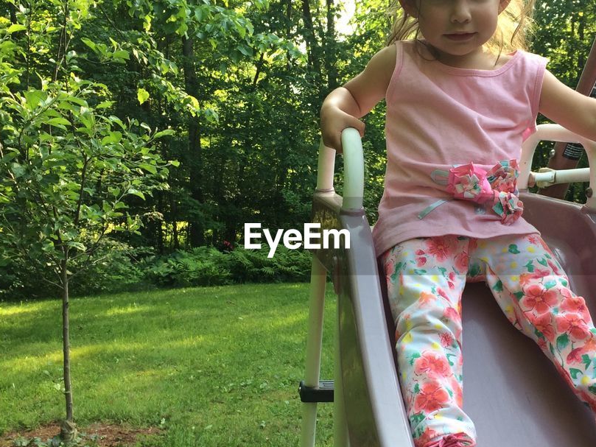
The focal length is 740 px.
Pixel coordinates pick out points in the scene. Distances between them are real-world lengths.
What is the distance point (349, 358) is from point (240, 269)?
10028 millimetres

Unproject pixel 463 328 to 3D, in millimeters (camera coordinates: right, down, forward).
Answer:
(396, 250, 1738)

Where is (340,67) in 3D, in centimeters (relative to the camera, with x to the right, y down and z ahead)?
(83, -301, 1429)

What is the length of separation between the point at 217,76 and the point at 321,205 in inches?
502

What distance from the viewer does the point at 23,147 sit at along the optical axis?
3531 millimetres

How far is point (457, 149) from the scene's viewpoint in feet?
5.74

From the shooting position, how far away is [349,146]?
1625 mm

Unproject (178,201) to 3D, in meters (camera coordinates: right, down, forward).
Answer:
(-2.16, -0.40, 13.76)

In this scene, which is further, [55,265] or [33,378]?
[33,378]

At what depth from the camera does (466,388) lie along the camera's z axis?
1.60m

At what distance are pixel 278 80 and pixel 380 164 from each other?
8.37ft

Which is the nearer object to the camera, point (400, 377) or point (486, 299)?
point (400, 377)

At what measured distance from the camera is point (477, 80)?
1812 mm

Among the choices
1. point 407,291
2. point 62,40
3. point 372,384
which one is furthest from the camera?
point 62,40

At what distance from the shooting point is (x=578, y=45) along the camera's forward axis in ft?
46.2

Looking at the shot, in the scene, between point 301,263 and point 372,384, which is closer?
point 372,384

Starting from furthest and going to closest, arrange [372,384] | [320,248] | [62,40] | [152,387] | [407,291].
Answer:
1. [152,387]
2. [62,40]
3. [320,248]
4. [407,291]
5. [372,384]

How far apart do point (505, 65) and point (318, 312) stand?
0.87m

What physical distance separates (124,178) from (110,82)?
31.3 ft

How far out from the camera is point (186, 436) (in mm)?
4090

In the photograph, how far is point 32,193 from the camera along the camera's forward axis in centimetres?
356

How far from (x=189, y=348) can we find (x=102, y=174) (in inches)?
110

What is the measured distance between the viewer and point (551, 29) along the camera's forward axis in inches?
544
